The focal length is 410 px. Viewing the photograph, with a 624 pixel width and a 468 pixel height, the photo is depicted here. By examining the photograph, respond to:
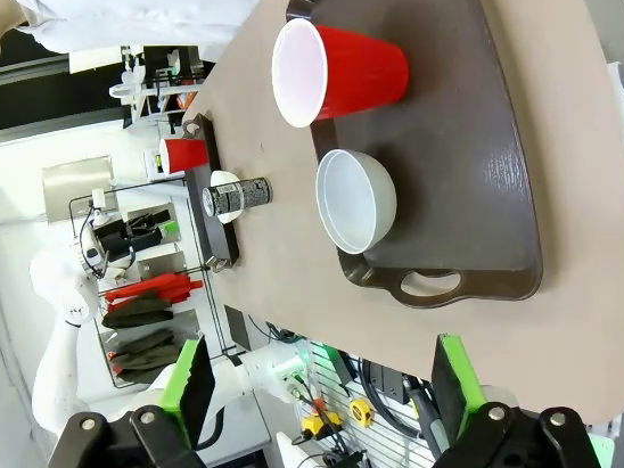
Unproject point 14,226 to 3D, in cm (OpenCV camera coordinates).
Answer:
(-338.9, -8.4, 386.0)

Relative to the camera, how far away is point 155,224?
2.722 ft

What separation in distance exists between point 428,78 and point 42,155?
499.9cm

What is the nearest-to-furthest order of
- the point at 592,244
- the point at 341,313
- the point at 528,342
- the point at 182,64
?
the point at 592,244 < the point at 528,342 < the point at 341,313 < the point at 182,64

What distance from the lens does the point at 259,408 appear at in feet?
15.379

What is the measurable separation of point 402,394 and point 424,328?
362mm

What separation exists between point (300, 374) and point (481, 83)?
0.959 metres

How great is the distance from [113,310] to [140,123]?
7.338 ft

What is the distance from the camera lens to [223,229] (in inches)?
40.31

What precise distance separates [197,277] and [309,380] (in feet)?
12.669

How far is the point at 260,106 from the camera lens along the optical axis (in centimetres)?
69.6

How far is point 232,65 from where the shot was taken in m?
0.768

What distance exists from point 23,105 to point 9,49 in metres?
0.838

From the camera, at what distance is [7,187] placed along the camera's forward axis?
384.7cm

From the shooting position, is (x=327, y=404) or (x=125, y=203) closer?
(x=327, y=404)

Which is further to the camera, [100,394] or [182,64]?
[100,394]

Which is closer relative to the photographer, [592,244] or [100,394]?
[592,244]

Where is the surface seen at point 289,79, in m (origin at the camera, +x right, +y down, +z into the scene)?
(-0.022, -0.152, 0.388)

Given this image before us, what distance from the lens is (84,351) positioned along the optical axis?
402.0 centimetres

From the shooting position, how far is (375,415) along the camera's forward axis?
87.4 centimetres

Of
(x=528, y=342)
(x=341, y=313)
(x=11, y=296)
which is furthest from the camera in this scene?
(x=11, y=296)

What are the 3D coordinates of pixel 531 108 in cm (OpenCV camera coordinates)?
(17.1, -9.7, 28.1)

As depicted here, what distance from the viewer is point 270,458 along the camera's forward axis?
4.623m
